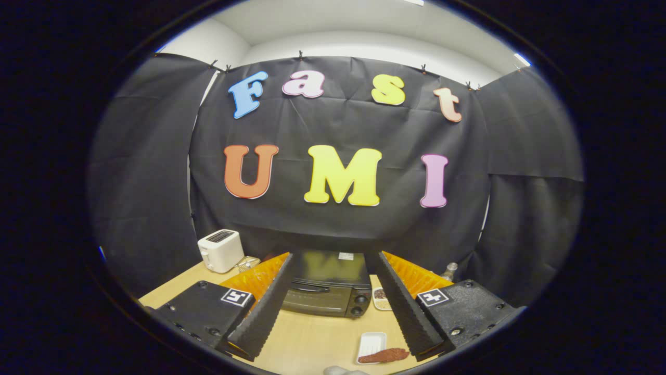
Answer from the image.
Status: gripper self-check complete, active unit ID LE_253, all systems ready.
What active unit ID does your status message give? The active unit ID is LE_253.
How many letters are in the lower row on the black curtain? Three letters
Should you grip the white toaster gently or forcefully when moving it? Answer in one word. Gently
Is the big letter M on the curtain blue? No, it's yellow.
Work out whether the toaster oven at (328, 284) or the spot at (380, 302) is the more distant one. the spot at (380, 302)
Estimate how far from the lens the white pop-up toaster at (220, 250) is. approx. 50.2 cm
